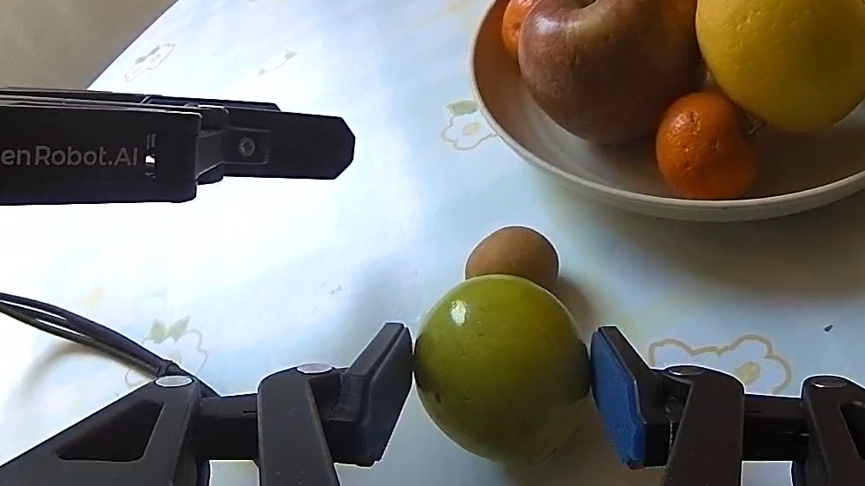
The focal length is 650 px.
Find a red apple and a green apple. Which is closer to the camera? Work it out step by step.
Red apple: pixel (606, 50), depth: about 19.8 cm
Green apple: pixel (499, 348), depth: about 12.9 cm
Depths: 12.9 < 19.8
Answer: green apple
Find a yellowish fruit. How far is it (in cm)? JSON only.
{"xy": [784, 30], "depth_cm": 16.7}
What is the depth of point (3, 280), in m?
0.30
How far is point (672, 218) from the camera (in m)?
0.21
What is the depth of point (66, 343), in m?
0.25
